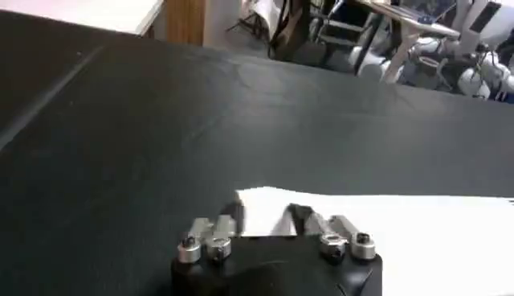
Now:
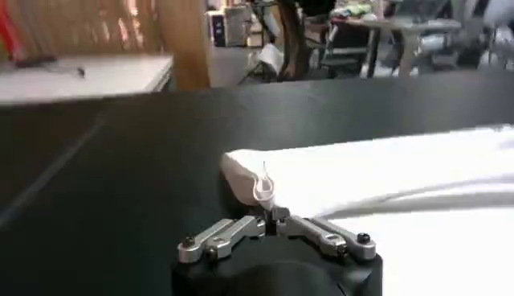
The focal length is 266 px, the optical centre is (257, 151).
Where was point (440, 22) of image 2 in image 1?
[442, 27]
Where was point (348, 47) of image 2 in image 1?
[345, 21]
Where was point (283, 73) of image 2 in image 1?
[277, 36]
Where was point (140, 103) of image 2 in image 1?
[128, 49]
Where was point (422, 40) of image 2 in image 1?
[419, 40]
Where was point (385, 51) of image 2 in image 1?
[380, 38]
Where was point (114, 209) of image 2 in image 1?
[99, 197]
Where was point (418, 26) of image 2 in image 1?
[422, 25]
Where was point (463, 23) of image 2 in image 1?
[460, 33]
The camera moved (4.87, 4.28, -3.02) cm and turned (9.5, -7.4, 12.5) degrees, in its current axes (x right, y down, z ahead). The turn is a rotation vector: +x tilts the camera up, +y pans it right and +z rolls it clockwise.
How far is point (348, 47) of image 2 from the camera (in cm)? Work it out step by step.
In image 1: (345, 21)
Lens distortion: small
With the camera's turn undone = (345, 21) rotated by (-9.5, 7.4, -12.5) degrees = (352, 49)
Parallax in x = 352 - 348 = 4 px, too small to triangulate
Estimated depth ≈ 376.8 cm
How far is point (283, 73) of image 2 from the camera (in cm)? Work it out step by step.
In image 1: (277, 36)
Lens distortion: small
With the camera's turn undone = (277, 36) rotated by (-9.5, 7.4, -12.5) degrees = (290, 79)
Parallax in x = 290 - 283 = 7 px, too small to triangulate
Estimated depth ≈ 184.9 cm
